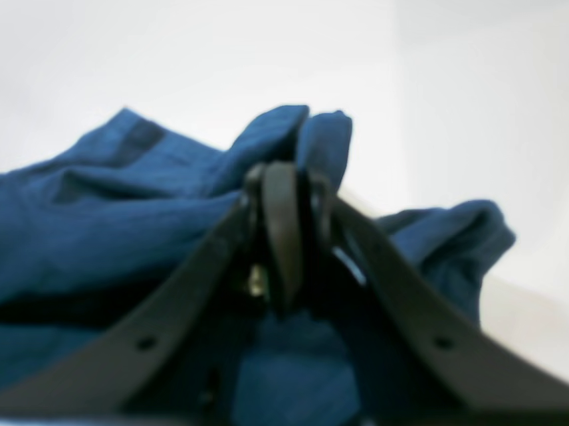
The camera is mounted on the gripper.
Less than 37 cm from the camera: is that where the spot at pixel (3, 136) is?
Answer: yes
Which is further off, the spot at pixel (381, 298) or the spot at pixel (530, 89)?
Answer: the spot at pixel (530, 89)
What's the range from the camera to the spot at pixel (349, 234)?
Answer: 8.6 cm
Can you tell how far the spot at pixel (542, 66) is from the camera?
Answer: 22.7 cm
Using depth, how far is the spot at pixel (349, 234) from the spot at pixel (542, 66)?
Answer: 22.9 cm
